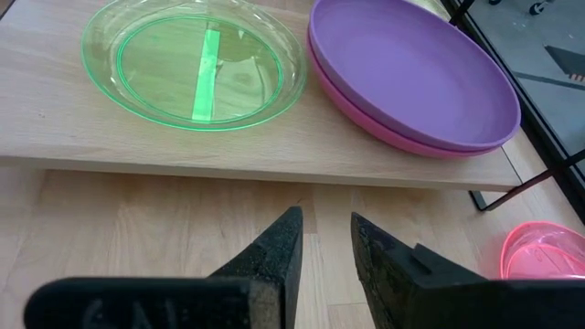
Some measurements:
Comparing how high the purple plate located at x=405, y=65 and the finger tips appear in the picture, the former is higher.
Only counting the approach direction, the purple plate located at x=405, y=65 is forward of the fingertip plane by 20.2 cm.
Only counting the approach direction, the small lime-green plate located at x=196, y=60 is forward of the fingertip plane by 14.5 cm.
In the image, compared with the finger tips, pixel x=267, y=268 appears lower.
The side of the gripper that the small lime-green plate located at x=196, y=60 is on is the left.
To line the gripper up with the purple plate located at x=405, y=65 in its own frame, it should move 9.5 cm to the right and 4.6 cm up.
